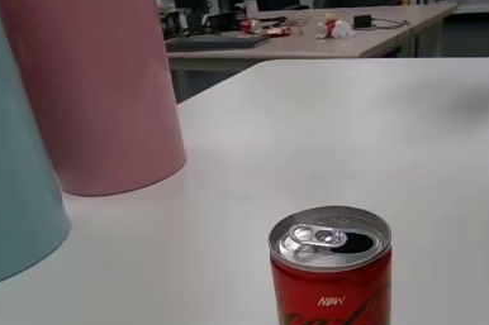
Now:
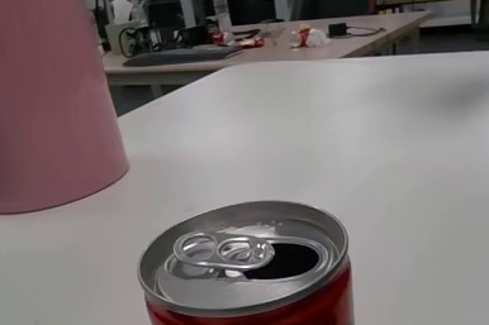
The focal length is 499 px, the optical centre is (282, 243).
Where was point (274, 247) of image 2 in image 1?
[346, 235]
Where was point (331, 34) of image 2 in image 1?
[356, 26]
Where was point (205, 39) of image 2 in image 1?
[233, 26]
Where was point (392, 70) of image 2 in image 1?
[415, 73]
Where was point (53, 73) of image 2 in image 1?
[136, 82]
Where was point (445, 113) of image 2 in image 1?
[460, 120]
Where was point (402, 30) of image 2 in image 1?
[425, 24]
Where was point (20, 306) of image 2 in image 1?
[121, 271]
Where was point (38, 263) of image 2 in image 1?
[127, 238]
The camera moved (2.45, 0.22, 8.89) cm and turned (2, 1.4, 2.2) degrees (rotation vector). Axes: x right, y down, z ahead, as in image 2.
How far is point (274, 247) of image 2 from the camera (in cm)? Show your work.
Same point in image 1: (346, 235)
Lens distortion: small
Without the rotation = (346, 235) rotated by (-2, -1.4, -2.2) degrees = (334, 250)
Parallax in x = 334 − 274 = 60 px
Pixels from centre = 334 − 282 = 52 px
Depth = (focal length × move right − pixels from centre × move ahead) ÷ parallax = (499 × 2.45 − 52 × 8.89) ÷ 60 = (1222.55 − 462.28) ÷ 60 = 760.27 ÷ 60 = 12.7 cm
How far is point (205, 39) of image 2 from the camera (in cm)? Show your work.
Same point in image 1: (233, 26)
Lens distortion: small
Without the rotation = (233, 26) rotated by (-2, -1.4, -2.2) degrees = (214, 48)
Parallax in x = 214 − 205 = 9 px, too small to triangulate
Depth by eye ≈ 212.6 cm
